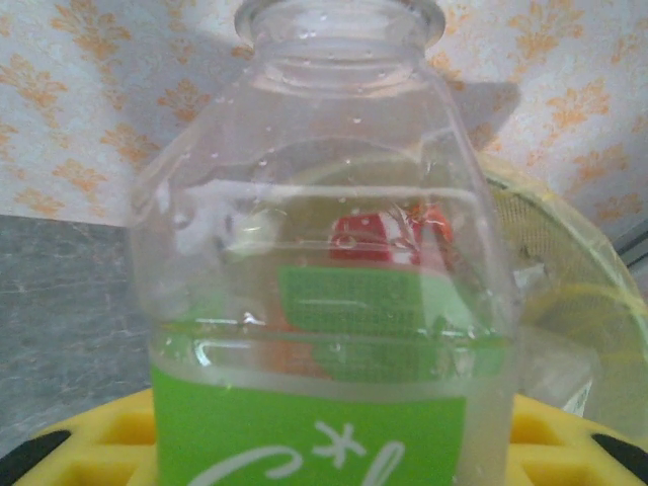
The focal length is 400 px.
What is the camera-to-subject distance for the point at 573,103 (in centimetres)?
35.9

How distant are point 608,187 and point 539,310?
0.24 metres

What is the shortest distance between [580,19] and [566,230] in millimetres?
164

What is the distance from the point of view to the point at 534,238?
289mm

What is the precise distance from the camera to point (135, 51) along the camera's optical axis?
331 mm

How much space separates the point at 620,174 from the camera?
432 mm

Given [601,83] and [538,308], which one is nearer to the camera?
[538,308]

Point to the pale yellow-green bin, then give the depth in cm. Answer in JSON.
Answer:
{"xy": [572, 273], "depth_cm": 28.0}

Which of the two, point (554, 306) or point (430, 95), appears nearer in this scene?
point (554, 306)

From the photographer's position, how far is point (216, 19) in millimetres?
308

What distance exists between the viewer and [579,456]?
58 mm

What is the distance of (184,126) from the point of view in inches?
15.57

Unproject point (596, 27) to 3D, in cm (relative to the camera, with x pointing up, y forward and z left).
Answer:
(16.3, 30.3, -20.7)

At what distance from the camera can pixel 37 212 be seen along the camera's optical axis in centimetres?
52.2

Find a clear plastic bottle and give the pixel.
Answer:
[324, 203]

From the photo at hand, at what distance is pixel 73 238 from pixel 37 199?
0.06 meters

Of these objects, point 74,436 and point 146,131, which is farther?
point 146,131

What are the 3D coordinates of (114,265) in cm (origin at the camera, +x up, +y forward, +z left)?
(-3.4, 51.1, 27.7)
